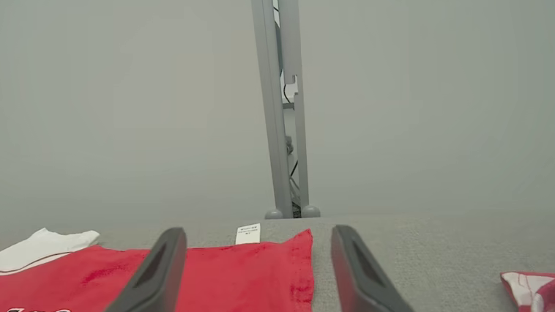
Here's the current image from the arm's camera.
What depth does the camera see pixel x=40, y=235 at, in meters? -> 0.465m
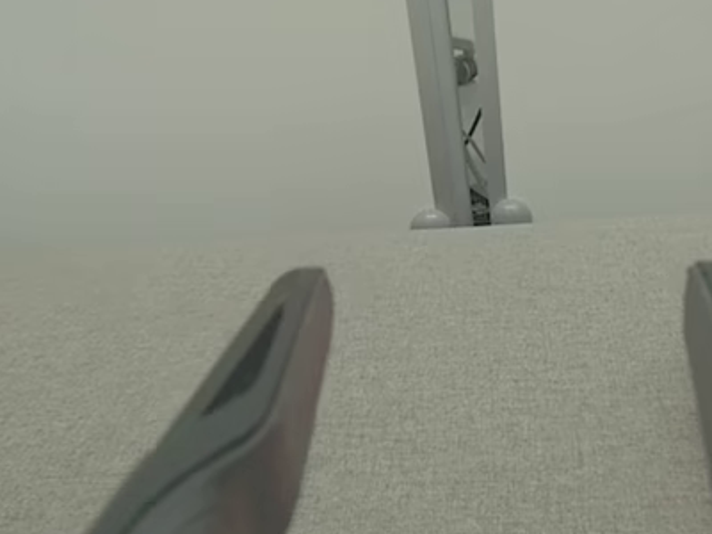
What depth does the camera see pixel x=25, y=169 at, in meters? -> 0.877m
